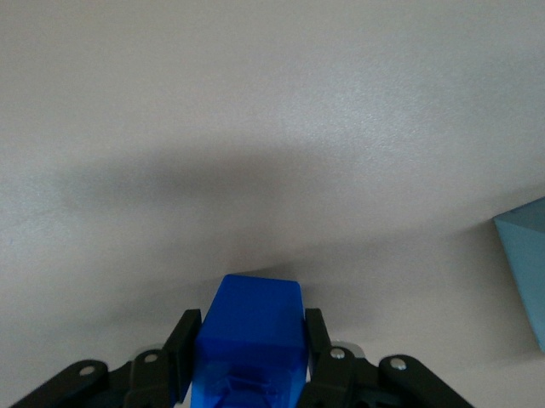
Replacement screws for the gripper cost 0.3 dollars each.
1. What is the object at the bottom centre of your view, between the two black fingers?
A shiny blue block
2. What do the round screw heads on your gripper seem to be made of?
They seem to be made of metal.
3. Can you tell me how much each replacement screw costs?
0.3 dollars
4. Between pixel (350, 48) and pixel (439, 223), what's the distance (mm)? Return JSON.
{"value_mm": 109}
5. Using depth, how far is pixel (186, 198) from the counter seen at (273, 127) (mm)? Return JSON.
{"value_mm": 63}
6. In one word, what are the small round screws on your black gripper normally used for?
Fastening
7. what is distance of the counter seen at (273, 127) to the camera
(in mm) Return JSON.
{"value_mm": 180}
